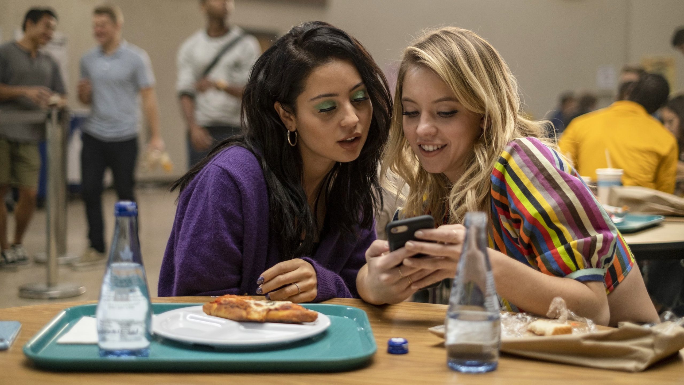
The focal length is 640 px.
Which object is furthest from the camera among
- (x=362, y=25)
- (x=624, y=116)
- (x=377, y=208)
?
(x=362, y=25)

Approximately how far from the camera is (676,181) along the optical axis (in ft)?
13.3

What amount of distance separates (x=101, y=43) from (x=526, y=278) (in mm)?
4938

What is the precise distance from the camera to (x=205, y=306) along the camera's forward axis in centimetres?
118

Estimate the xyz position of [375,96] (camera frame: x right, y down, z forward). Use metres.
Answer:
(0.10, -0.29, 1.95)

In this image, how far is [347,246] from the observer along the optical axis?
2025 millimetres

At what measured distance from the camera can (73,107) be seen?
9898 mm

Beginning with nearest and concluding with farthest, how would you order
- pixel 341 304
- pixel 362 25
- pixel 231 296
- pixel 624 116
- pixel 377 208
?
pixel 231 296 → pixel 341 304 → pixel 377 208 → pixel 624 116 → pixel 362 25

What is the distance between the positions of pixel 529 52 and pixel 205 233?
9431 mm

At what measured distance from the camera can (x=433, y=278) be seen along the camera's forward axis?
1.38m

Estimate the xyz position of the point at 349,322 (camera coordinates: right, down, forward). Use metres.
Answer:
(0.01, 0.25, 1.23)

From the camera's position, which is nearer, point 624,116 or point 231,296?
point 231,296

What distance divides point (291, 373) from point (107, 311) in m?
0.29

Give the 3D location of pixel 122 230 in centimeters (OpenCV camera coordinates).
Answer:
(-34, 6, 97)

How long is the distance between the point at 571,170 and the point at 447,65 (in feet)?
1.39

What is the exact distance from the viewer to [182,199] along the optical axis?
179 centimetres

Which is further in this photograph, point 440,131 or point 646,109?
point 646,109

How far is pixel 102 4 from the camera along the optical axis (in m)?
10.0

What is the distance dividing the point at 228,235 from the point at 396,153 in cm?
63

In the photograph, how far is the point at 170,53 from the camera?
11.2 m

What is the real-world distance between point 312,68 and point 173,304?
0.83m

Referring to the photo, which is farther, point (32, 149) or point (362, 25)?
point (362, 25)

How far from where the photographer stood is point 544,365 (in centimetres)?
100
